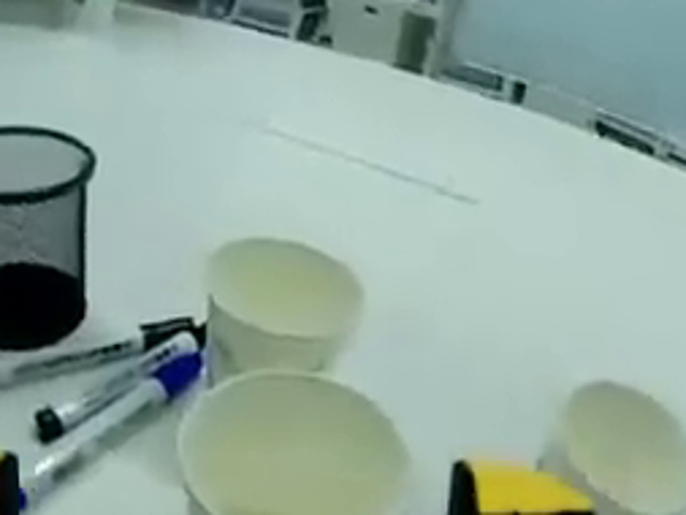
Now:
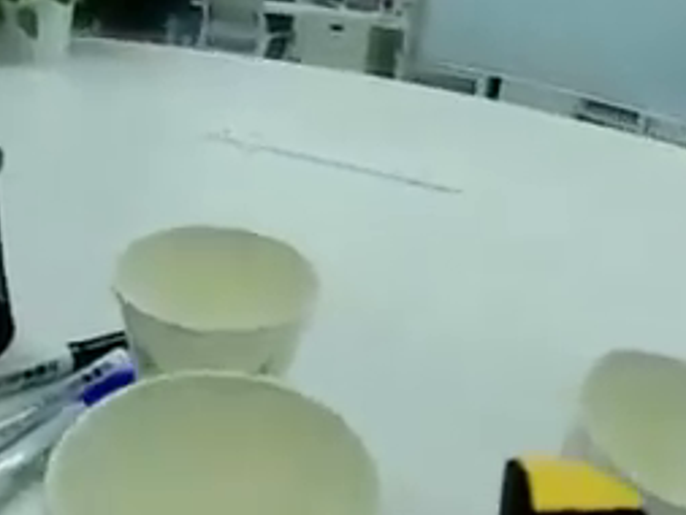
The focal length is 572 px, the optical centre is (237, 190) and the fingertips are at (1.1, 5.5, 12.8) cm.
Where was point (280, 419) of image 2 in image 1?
[336, 411]
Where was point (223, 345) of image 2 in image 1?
[292, 347]
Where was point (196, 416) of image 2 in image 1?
[275, 404]
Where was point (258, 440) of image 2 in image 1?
[318, 425]
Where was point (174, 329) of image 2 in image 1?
[252, 330]
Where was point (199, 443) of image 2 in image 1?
[273, 424]
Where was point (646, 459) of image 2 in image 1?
[607, 466]
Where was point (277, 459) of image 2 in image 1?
[330, 440]
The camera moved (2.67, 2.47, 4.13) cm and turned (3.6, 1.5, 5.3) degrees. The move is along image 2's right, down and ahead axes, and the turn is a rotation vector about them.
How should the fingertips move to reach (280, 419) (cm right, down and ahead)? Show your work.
Same point in image 1: (336, 411)
Lens distortion: too large to triangulate
Depth by eye ≈ 14.2 cm
Right of the camera ≈ 1.1 cm
Down from the camera ≈ 6.1 cm
From the fingertips = (right, down, depth) − fingertips = (1.1, 6.1, 14.2) − (1.1, 5.5, 12.8) = (0.0, 0.6, 1.4) cm
Between the fingers? maybe
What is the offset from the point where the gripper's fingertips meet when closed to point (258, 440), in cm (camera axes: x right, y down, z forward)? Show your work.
Same point in image 1: (318, 425)
Lens distortion: too large to triangulate
Depth by eye ≈ 14.5 cm
Right of the camera ≈ 0.6 cm
Down from the camera ≈ 6.8 cm
From the fingertips = (right, down, depth) − fingertips = (0.6, 6.8, 14.5) − (1.1, 5.5, 12.8) = (-0.5, 1.3, 1.7) cm
Between the fingers? no
